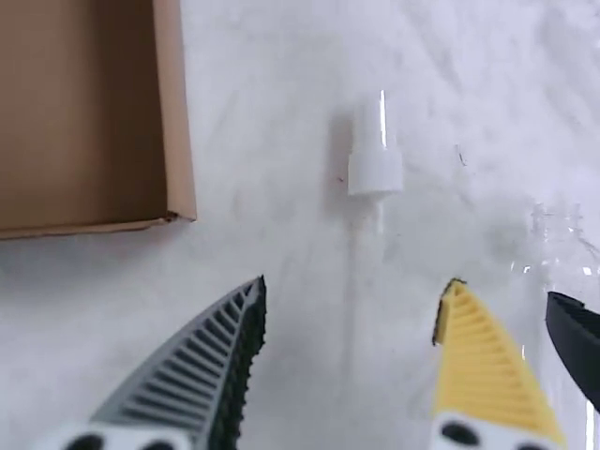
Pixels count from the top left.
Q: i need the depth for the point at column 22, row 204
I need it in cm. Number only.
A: 17.0
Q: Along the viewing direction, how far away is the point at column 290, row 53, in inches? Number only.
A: 7.5
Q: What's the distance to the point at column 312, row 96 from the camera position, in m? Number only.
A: 0.193
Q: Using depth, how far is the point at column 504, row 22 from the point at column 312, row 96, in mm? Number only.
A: 104
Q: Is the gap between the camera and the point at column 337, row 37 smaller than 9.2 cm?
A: No.
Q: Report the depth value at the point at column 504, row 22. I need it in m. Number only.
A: 0.208
